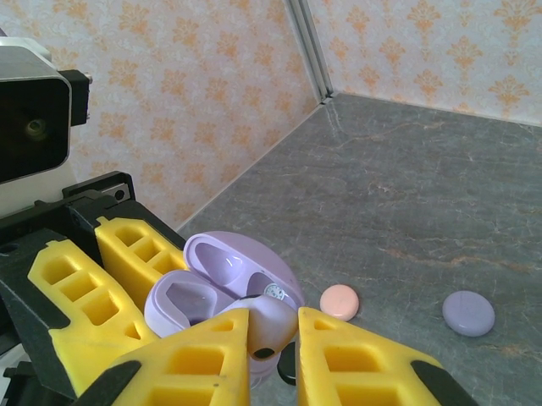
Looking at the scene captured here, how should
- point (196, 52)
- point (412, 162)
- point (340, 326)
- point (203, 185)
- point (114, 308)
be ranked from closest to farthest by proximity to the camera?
1. point (340, 326)
2. point (114, 308)
3. point (412, 162)
4. point (196, 52)
5. point (203, 185)

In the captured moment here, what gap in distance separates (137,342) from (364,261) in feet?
1.307

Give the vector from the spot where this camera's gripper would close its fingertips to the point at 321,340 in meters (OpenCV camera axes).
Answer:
(0.010, -0.005, -0.022)

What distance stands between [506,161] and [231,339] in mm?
553

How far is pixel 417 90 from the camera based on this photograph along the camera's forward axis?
2.186ft

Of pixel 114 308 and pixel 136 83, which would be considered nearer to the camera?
pixel 114 308

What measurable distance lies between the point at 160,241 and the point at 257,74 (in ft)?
2.260

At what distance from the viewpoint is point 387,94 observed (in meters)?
0.738

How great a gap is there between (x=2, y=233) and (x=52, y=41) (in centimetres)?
53.2

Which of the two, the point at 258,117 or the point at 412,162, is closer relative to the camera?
the point at 412,162

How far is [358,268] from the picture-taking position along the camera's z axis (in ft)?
1.511

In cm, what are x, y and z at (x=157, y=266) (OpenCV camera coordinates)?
(-4.8, 2.7, 13.5)

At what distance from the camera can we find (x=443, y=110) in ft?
2.036

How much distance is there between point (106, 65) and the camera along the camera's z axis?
0.574 meters

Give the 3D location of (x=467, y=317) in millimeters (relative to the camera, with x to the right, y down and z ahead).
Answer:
(205, 125, 349)

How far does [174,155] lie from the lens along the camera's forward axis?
709mm

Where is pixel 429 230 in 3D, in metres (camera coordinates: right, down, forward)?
(0.216, 0.042, 0.459)

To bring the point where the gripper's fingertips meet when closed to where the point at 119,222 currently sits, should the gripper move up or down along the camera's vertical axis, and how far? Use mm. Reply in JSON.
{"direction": "up", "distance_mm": 26}

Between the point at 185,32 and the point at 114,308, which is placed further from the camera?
the point at 185,32

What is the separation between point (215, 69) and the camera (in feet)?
2.286

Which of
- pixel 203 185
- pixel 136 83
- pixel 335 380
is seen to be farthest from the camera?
pixel 203 185

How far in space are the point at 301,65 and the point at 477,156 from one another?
48.0cm

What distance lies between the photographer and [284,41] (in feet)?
2.527

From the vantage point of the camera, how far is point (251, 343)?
86mm

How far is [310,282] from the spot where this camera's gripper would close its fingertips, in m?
0.394

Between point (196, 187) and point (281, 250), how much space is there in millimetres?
321

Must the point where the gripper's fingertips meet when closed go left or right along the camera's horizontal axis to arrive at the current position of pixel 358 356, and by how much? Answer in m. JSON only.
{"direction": "right", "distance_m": 0.018}
